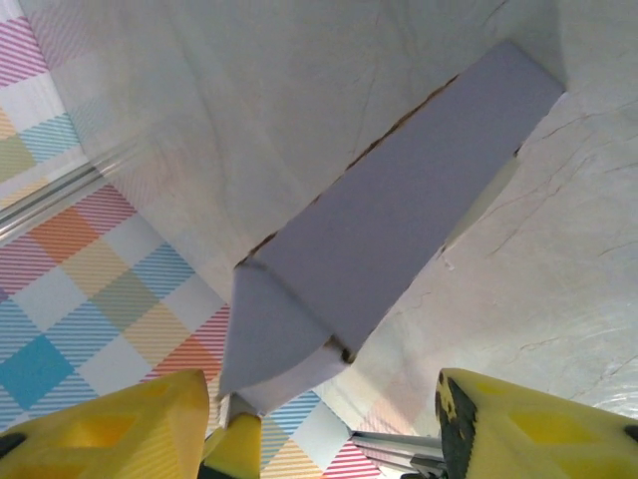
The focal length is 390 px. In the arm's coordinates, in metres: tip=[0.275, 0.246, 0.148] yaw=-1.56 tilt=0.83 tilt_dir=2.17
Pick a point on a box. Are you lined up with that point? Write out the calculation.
Box: at (409, 210)
Spot straight below the gripper: (330, 377)
Error right in the picture ≈ -0.010 m (as if seen from straight overhead; perspective puts the point's pixel right of the landing spot)
Error up in the picture ≈ 0.019 m
Picture right, in the arm's axes = (cos(yaw), sin(yaw)) = (cos(-1.56), sin(-1.56)) = (0.011, -1.000)
Picture up, in the arm's axes = (-sin(yaw), cos(yaw)) = (1.000, 0.011)
Move = error right × picture right + error up × picture up = -0.010 × (0.011, -1.000) + 0.019 × (1.000, 0.011) = (0.019, 0.010) m
Target = tip + move = (0.275, 0.246) + (0.019, 0.010) = (0.294, 0.256) m
Distance to move = √(0.019² + 0.010²) = 0.021 m
Lined up (within 0.02 m)? 0.021 ≥ 0.02, so no
